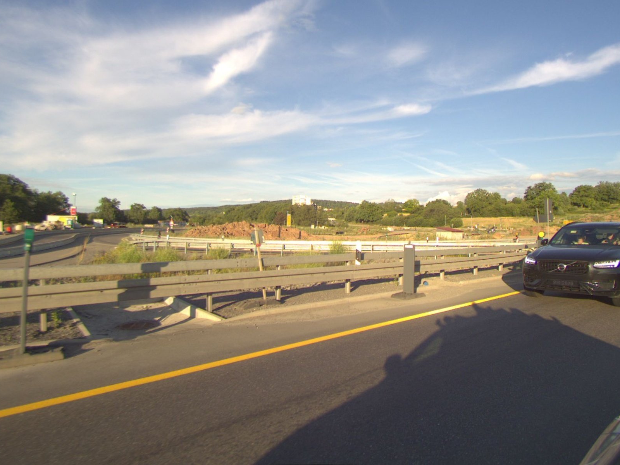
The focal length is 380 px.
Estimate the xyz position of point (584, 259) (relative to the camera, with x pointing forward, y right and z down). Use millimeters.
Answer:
(7650, 5555, 529)

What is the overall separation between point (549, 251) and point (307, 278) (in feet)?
17.3

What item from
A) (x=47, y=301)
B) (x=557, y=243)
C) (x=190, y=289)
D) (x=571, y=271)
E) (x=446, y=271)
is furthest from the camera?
(x=446, y=271)

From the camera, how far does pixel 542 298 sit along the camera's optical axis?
848 cm

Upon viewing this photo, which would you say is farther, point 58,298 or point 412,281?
point 412,281

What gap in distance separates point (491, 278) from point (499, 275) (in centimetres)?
51

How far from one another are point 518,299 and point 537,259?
98 centimetres

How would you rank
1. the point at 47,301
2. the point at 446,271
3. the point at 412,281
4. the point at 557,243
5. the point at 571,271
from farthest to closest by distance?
the point at 446,271, the point at 412,281, the point at 557,243, the point at 571,271, the point at 47,301

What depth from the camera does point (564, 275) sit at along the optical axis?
790 centimetres

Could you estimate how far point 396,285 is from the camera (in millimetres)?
10099

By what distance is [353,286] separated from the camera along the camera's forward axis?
9.88 metres

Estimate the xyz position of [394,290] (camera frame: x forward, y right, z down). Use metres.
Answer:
(8.91, 1.98, 1.30)

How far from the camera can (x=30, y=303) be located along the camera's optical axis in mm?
5186

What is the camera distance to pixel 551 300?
8.24 meters

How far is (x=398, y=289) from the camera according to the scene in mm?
9093

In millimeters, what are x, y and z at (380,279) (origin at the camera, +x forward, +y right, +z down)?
(11207, 2063, 1309)

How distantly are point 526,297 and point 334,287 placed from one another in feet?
14.4

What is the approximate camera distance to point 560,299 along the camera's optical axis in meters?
8.20

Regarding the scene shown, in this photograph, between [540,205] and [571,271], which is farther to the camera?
[540,205]

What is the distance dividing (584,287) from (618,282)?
558 millimetres

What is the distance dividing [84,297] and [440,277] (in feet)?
30.8

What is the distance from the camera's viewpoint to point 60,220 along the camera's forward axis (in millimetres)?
80216
